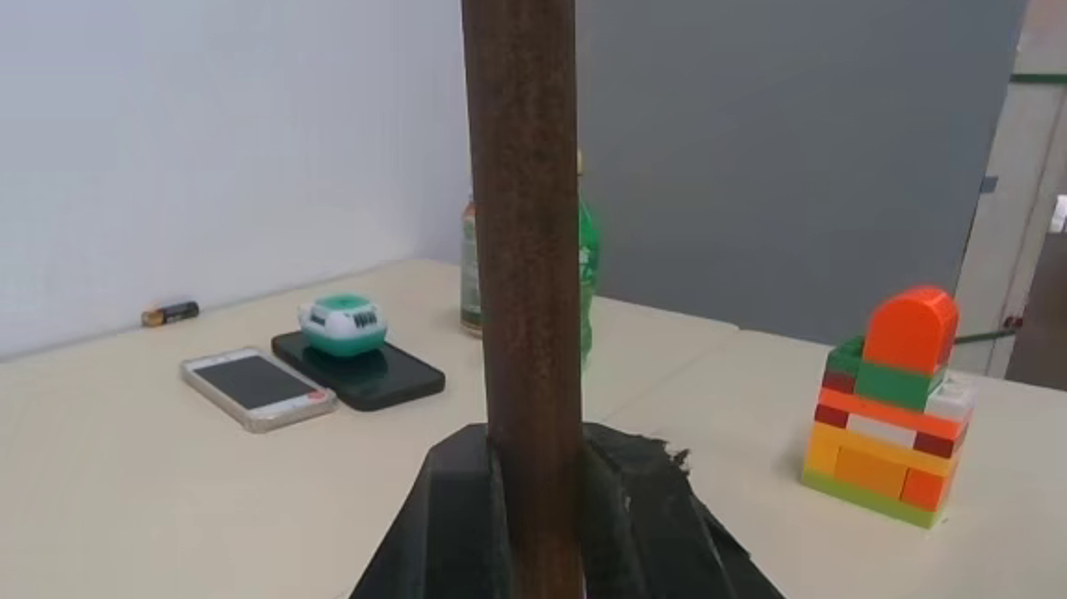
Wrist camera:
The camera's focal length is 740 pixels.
Actual length of the block tower located at <891, 414>, please. Tell me briefly.
The physical length of the block tower located at <891, 414> comes to roughly 4.4 inches.
How far off is the block tower located at <891, 414> from whoever took this picture? Tell me briefly.
In camera coordinates, the block tower located at <891, 414> has a depth of 14.0 inches.
